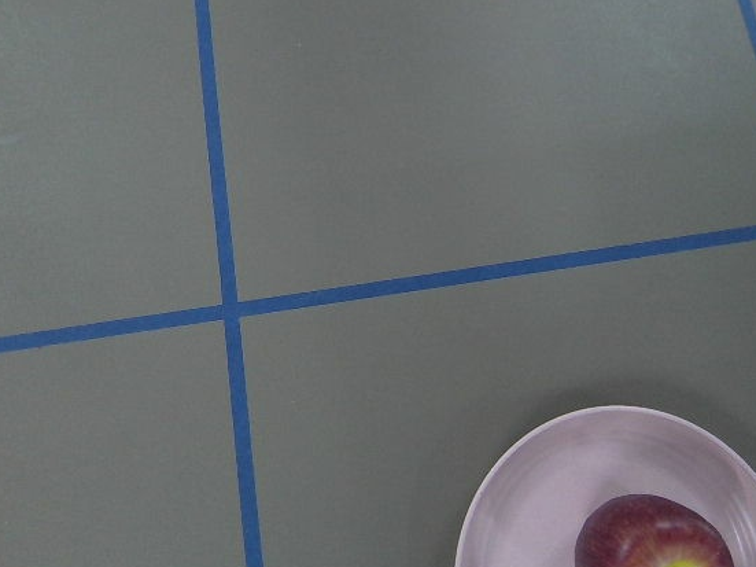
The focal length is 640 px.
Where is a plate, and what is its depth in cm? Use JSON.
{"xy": [585, 457], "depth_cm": 40.0}
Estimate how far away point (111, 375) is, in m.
0.414
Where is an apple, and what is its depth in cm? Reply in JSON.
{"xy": [642, 540], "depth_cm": 32.9}
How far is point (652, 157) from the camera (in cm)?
45.2
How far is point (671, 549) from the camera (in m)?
0.326
